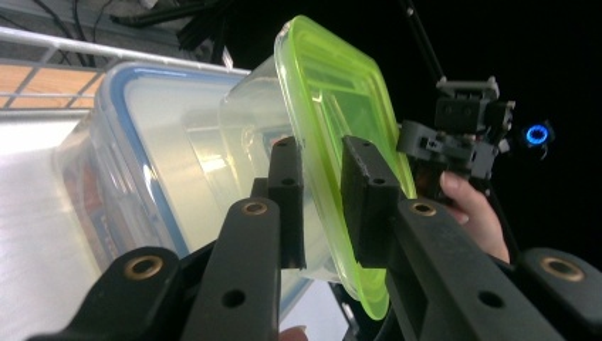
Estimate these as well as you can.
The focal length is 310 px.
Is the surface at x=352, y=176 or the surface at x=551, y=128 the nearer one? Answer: The surface at x=352, y=176.
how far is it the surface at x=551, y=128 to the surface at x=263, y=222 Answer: 1.193 m.
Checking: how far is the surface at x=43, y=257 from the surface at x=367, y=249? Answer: 0.323 m.
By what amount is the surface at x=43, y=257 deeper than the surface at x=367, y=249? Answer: 0.190 m.
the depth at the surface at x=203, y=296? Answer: 0.051 m.
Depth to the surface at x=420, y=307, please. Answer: 0.069 m.
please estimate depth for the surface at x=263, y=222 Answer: 0.070 m.
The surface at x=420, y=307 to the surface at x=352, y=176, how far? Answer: 0.042 m.
